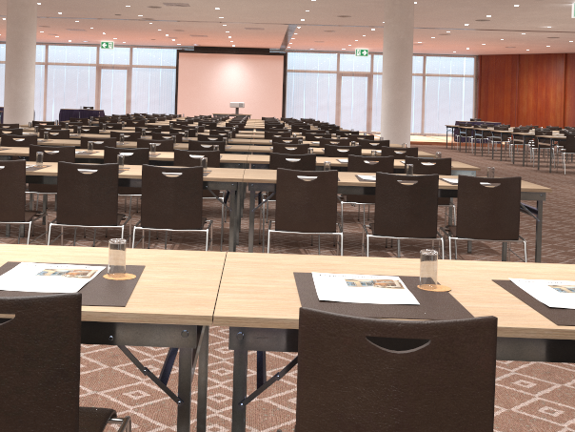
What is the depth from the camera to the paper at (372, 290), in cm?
258.3
